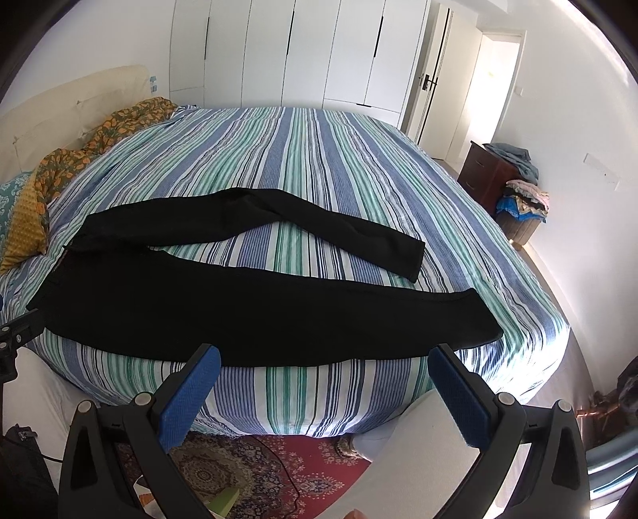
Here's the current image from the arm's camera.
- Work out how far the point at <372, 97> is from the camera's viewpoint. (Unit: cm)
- 185.9 centimetres.
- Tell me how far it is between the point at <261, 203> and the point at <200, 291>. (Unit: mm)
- 235 millimetres.
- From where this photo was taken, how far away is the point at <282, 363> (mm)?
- 268 millimetres.
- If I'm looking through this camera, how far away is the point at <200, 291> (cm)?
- 33.9 centimetres.
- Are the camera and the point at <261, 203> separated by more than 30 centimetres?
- Yep.
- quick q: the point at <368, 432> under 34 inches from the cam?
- Yep.
